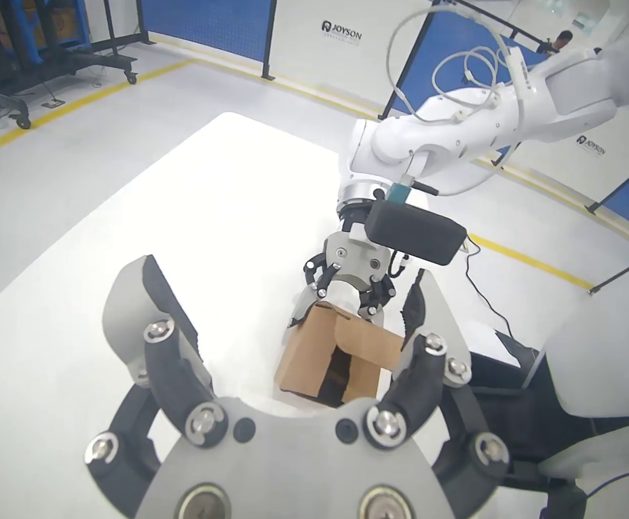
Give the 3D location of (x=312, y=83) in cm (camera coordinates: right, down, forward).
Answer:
(-2.5, -203.2, 272.9)

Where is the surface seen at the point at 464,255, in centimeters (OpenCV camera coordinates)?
(96.5, -2.6, 158.0)

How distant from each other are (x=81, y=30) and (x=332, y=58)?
2.473m

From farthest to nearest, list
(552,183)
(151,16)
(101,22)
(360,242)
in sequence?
(552,183) → (151,16) → (101,22) → (360,242)

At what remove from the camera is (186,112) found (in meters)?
1.791

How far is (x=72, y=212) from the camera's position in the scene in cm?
99.1

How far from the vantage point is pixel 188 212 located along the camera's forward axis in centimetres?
36.9

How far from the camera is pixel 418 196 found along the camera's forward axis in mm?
656

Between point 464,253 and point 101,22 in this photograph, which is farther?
point 101,22

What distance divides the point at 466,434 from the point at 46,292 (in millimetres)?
380

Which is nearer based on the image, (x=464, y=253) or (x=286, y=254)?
(x=286, y=254)

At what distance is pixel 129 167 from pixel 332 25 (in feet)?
7.902

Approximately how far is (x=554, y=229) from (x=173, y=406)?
124.13 inches

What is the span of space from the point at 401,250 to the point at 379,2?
3.076 meters

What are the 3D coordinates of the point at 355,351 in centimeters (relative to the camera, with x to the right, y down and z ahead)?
(3.4, 7.7, 20.1)

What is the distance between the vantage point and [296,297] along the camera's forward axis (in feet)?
1.124

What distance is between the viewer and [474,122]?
0.897 feet

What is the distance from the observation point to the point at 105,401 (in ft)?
0.651

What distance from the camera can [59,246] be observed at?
0.265 m

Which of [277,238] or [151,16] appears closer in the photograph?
[277,238]

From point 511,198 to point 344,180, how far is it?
2.852 meters

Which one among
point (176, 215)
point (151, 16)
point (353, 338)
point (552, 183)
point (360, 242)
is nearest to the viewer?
point (353, 338)

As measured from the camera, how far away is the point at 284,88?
266.9 cm
